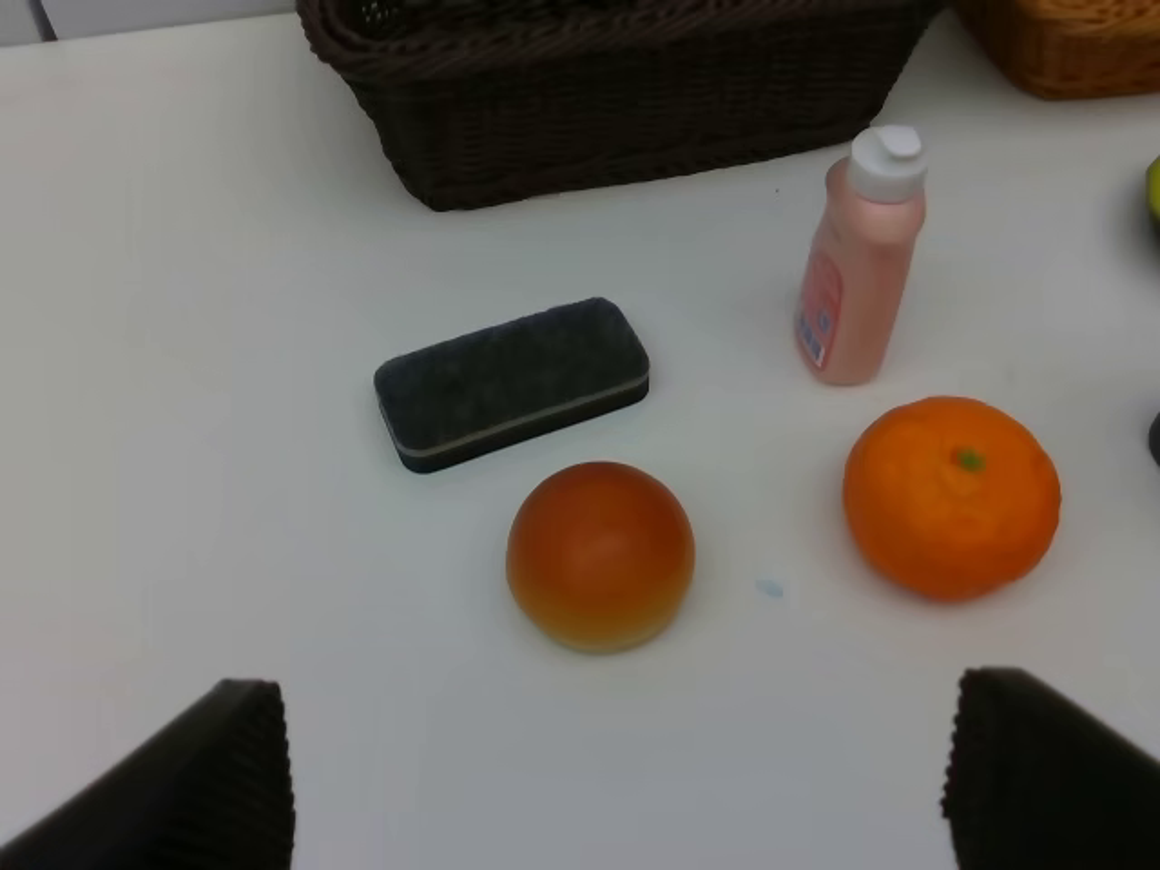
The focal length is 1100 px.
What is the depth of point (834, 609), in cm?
37.9
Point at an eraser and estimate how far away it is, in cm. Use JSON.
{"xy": [513, 383], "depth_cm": 41.9}
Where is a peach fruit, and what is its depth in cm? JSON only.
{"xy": [599, 553], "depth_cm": 33.8}
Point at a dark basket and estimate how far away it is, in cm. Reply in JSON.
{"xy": [618, 111], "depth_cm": 47.4}
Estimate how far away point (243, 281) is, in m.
0.478
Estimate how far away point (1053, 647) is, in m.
0.371
